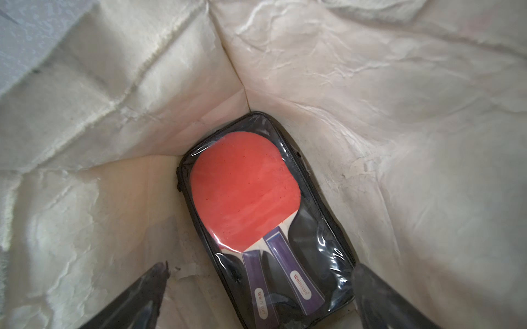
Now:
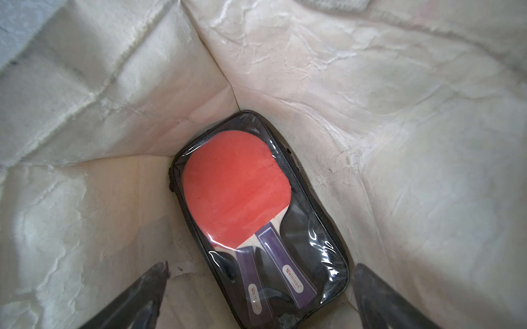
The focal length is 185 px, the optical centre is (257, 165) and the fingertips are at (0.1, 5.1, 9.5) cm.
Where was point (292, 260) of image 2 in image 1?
[300, 266]
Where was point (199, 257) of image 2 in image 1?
[204, 258]
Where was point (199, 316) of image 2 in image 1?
[204, 319]
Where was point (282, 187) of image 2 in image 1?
[291, 191]
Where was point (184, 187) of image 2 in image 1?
[191, 187]
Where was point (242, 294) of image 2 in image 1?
[248, 297]
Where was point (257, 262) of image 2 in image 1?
[264, 266]
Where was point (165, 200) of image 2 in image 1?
[173, 200]
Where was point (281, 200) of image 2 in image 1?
[290, 204]
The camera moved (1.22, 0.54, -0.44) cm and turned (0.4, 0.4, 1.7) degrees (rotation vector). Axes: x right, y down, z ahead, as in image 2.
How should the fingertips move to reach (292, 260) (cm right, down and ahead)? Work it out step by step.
Match in image 1: (300, 266)
Lens distortion: small
Without the rotation = (300, 266) rotated by (-0.4, -0.4, -1.7) degrees = (302, 266)
Disparity in x = 302 − 292 = 10 px
Pixels from centre = 302 − 257 = 45 px
Depth = (focal length × move right − pixels from centre × move ahead) ÷ disparity = (185 × 1.22 − 45 × (-0.44)) ÷ 10 = (225.7 − (-19.8)) ÷ 10 = 245.5 ÷ 10 = 24.6 cm
Right of the camera ≈ 4.7 cm
Down from the camera ≈ 11.9 cm
From the fingertips = (right, down, depth) − fingertips = (4.7, 11.9, 24.6) − (0.1, 5.1, 9.5) = (4.6, 6.8, 15.1) cm
Is that point where the fingertips would close? no
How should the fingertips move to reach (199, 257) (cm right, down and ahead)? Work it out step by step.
Match in image 1: (204, 258)
Lens distortion: small
Without the rotation = (204, 258) rotated by (-0.4, -0.4, -1.7) degrees = (205, 261)
Disparity in x = 205 − 199 = 6 px, too small to triangulate
Depth ≈ 28.5 cm
Right of the camera ≈ -9.0 cm
Down from the camera ≈ 13.3 cm
From the fingertips = (right, down, depth) − fingertips = (-9.0, 13.3, 28.5) − (0.1, 5.1, 9.5) = (-9.1, 8.2, 19.0) cm
Is that point where the fingertips would close? no
